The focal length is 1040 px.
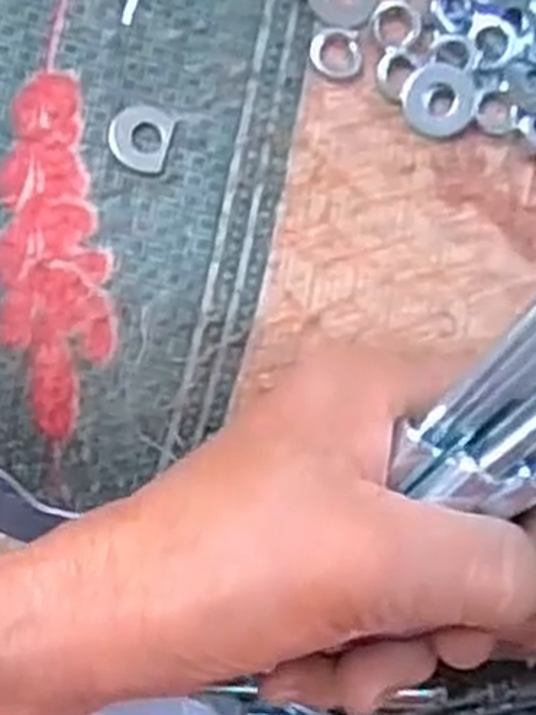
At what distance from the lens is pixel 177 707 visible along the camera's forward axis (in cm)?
36.7

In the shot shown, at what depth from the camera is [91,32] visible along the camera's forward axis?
0.864 feet

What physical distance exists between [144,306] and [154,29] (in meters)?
0.072

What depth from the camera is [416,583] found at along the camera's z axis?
0.215 m

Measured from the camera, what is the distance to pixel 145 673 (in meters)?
0.215

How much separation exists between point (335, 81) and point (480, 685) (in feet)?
0.864

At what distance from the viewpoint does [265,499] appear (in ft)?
0.706

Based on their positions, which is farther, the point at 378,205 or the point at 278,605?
the point at 378,205

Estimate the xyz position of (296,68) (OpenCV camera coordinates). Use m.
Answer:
(0.007, -0.075, 0.276)

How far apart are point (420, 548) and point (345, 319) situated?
0.073 meters

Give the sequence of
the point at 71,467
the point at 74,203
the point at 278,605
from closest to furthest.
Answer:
the point at 278,605
the point at 74,203
the point at 71,467

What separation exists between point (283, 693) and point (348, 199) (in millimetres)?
125

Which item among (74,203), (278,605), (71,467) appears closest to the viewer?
(278,605)

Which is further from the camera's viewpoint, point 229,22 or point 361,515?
point 229,22

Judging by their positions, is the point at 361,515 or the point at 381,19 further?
the point at 381,19

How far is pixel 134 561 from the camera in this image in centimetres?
21.6

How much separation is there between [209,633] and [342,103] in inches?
5.62

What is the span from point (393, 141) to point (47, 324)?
4.06 inches

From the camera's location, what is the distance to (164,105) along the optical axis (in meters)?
0.266

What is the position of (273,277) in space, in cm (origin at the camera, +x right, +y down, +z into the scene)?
(0.1, -2.0, 26.6)

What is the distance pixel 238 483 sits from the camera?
8.68 inches

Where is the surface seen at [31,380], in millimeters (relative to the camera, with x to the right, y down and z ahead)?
(-62, 6, 265)

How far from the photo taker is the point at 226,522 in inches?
8.43
